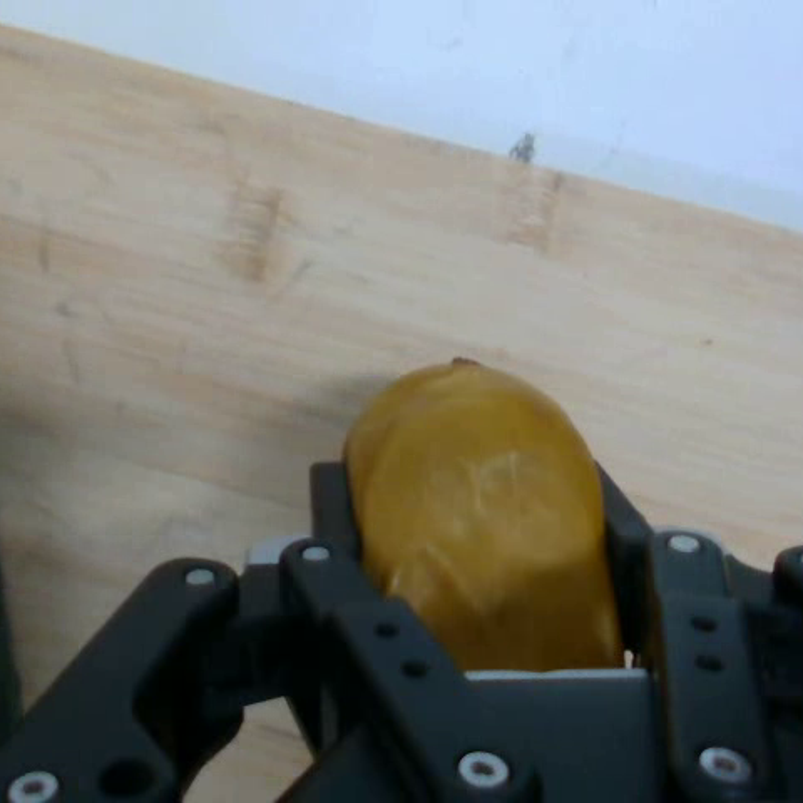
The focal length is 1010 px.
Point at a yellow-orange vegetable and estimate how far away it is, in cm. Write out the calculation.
Location: (479, 501)
Opposite edges: (362, 537), (602, 504)
Size in the image = √((602 - 362)² + (537 - 504)²) = 242 px
Physical size ≈ 3.9 cm
Distance from the camera = focal length × physical size / size in the image = 1010 × 3.9 / 242 = 16.3 cm
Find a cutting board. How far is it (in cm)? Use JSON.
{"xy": [260, 253], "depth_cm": 21.0}
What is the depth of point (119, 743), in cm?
10.4
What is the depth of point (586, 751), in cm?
10.5
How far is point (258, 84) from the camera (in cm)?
22.0
